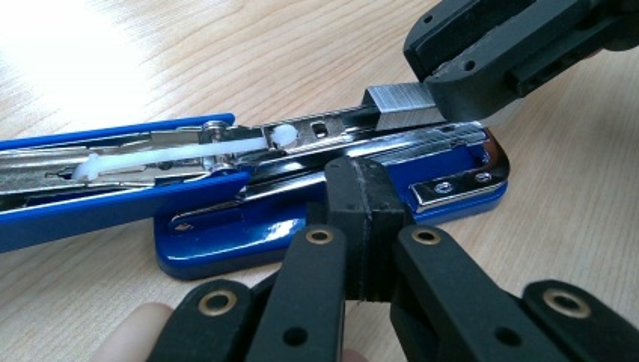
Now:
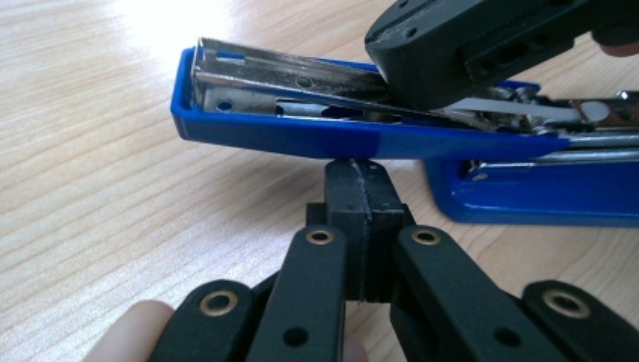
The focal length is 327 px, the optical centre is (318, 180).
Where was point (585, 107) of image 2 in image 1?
[274, 133]
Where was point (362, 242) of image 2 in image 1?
on the gripper
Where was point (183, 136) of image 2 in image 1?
out of view
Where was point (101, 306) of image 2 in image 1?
out of view
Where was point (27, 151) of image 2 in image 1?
out of view
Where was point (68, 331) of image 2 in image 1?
out of view
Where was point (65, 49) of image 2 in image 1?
out of view
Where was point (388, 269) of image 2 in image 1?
on the gripper
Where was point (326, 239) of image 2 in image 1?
on the gripper
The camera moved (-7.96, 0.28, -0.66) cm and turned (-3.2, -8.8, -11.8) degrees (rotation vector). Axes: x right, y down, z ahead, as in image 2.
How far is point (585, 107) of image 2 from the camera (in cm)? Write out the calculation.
Match in image 1: (274, 133)
Lens distortion: small
With the camera's turn undone = (274, 133) rotated by (3.2, 8.8, 11.8) degrees = (336, 112)
Shift in x = 336 − 585 = -249 px
Pixels from centre = 336 − 318 = 18 px
Depth = (focal length × move right − pixels from centre × move ahead) ÷ shift = (327 × (-7.96) − 18 × (-0.66)) ÷ (-249) = (-2602.92 − (-11.88)) ÷ (-249) = -2591.04 ÷ (-249) = 10.4 cm
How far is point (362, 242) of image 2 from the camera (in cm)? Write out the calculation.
Match in image 1: it moves with the camera, so can't triangulate
Depth ≈ 6.5 cm
